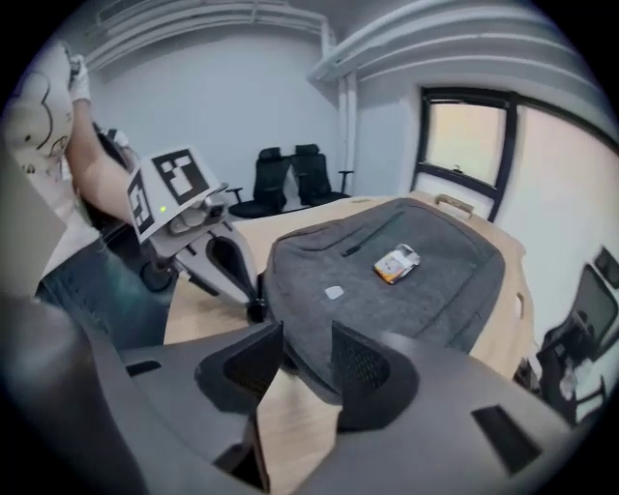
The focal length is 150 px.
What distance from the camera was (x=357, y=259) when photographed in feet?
0.84

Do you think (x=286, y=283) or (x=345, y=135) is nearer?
(x=286, y=283)

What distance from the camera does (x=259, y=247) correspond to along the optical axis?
0.35 metres

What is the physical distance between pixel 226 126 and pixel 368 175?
1.75 metres

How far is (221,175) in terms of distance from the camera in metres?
1.49

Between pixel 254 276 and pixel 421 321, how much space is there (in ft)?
0.71

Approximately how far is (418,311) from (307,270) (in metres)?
0.17

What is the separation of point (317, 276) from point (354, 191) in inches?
76.90

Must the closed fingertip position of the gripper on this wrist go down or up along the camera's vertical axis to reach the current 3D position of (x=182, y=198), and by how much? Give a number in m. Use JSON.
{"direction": "up", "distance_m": 0.101}

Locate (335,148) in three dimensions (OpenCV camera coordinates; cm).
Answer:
(35.5, -142.1, 174.8)

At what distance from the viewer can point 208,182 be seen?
13.2 centimetres

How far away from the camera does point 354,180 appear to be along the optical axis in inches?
70.00

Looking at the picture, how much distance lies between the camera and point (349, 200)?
2.067 ft

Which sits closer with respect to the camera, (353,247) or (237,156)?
(353,247)

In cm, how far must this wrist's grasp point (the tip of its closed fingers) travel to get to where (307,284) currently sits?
10.7

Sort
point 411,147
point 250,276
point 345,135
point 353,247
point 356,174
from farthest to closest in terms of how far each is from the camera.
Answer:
point 356,174 > point 345,135 > point 411,147 > point 353,247 > point 250,276

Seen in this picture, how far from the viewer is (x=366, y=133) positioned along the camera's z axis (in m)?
1.34

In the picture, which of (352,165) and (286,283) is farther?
(352,165)

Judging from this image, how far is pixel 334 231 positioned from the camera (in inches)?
11.91

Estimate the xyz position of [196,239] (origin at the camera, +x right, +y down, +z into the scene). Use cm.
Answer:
(-12.0, -1.3, 13.3)

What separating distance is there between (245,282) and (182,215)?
0.340 feet

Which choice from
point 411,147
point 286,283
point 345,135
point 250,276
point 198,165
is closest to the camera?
point 198,165

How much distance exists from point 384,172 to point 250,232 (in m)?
1.59

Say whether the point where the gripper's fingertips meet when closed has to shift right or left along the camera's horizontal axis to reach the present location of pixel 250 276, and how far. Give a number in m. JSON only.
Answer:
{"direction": "left", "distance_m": 0.066}

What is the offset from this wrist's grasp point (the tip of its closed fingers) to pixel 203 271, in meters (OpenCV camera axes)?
(-0.100, -0.033, 0.022)

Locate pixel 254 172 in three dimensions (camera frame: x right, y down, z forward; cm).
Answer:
(-67.6, -98.1, 162.1)

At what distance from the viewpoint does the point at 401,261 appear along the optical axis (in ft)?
0.69
